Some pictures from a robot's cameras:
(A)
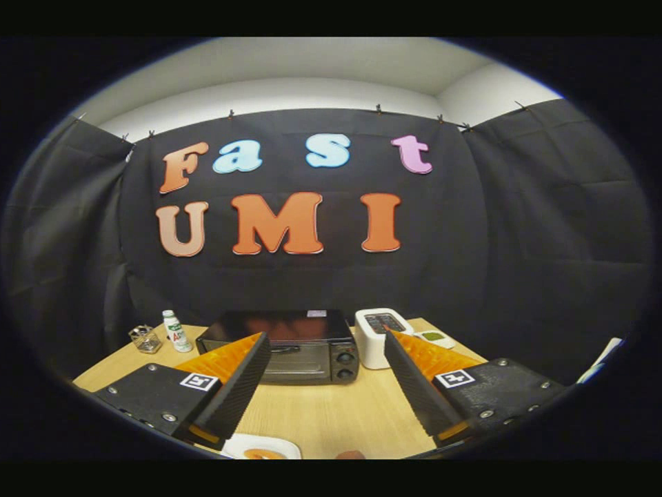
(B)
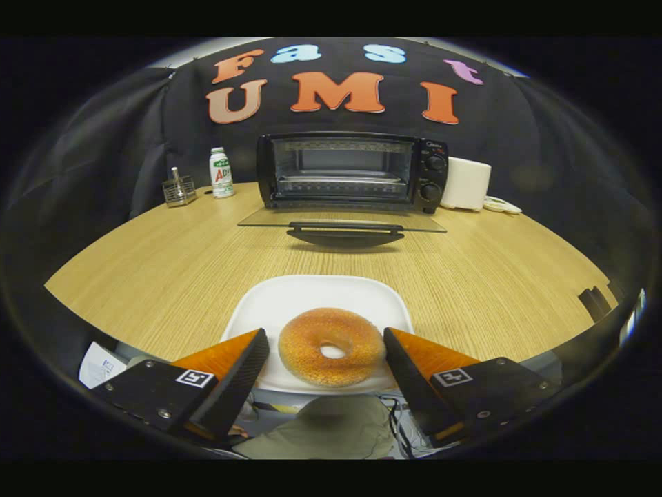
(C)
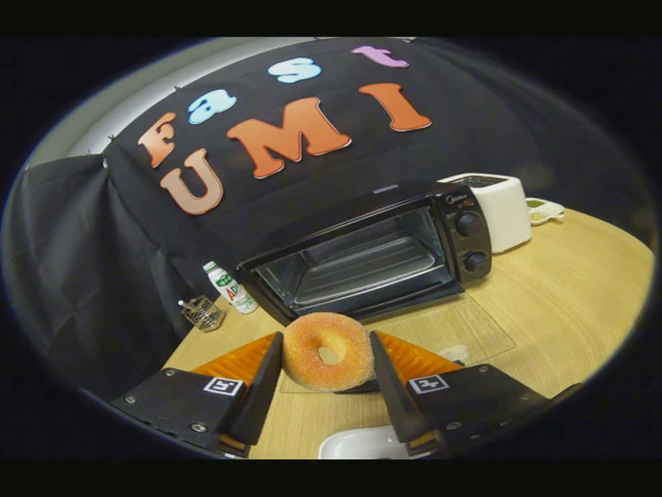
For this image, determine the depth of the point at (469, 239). The z-distance from the camera to the point at (469, 239) is 10.2 in.
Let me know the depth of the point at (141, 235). The camera sees the point at (141, 235) at a depth of 31.7 in.
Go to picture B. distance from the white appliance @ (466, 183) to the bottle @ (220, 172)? A straight line from the white appliance @ (466, 183) to the bottle @ (220, 172) would be 24.4 in long.
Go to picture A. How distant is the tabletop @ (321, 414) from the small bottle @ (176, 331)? As the crow flies, the small bottle @ (176, 331) to the tabletop @ (321, 414) is 19.9 in.
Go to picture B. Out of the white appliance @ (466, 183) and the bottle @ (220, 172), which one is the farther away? Comparing the white appliance @ (466, 183) with the bottle @ (220, 172), the object at greater depth is the bottle.
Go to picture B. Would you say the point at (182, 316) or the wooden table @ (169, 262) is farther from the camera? Comparing how far the point at (182, 316) and the wooden table @ (169, 262) are from the camera, the farther is the wooden table @ (169, 262).
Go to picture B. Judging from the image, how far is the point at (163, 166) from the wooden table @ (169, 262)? The 3D distance between the point at (163, 166) and the wooden table @ (169, 262) comes to 36.3 in.
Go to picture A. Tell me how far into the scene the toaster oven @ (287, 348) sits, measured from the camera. Looking through the camera, the toaster oven @ (287, 348) is about 16.5 in away.
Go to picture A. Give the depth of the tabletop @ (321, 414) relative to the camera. The depth at the tabletop @ (321, 414) is 13.8 in.
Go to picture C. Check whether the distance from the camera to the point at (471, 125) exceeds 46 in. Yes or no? No
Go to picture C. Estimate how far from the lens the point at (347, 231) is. In camera coordinates, the point at (347, 231) has a depth of 10.5 in.
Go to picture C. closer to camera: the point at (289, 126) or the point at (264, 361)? The nearer to the camera, of the point at (289, 126) and the point at (264, 361), is the point at (264, 361).
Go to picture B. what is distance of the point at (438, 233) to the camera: The distance between the lens and the point at (438, 233) is 13.8 in.
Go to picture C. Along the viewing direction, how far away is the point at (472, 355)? Along the camera's viewing axis, the point at (472, 355) is 7.6 in out.
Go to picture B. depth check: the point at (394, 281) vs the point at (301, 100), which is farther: Comparing the point at (301, 100) and the point at (394, 281), the more distant object is the point at (301, 100).
